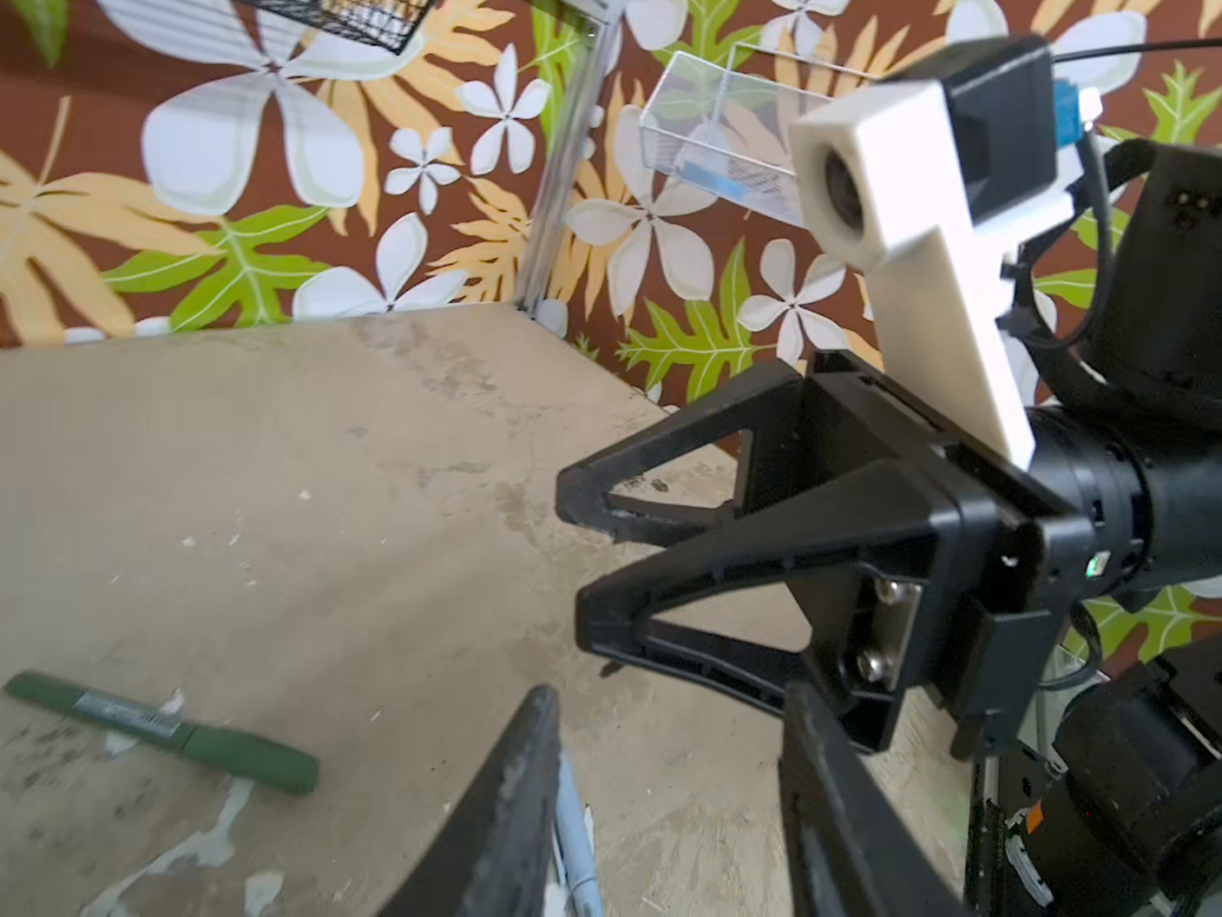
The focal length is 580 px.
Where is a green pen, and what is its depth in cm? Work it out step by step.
Location: (237, 752)
Endpoints: (10, 680), (318, 778)
Span in the image = sqrt((318 - 10)**2 + (778 - 680)**2) = 323 px
Physical span ~ 14.0 cm
Distance = focal length * physical span / span in the image = 580 * 14.0 / 323 = 25.1 cm
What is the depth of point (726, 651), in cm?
13.8
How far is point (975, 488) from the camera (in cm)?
12.4
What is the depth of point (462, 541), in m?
0.43
